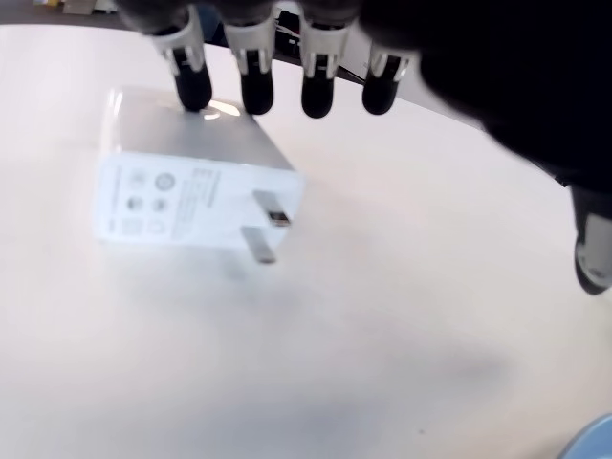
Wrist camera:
(1) Looking at this photo, what's the depth of the point at (21,412) (inches)? Tell me briefly.
Solution: From the viewpoint of this photo, the point at (21,412) is 2.7in away.
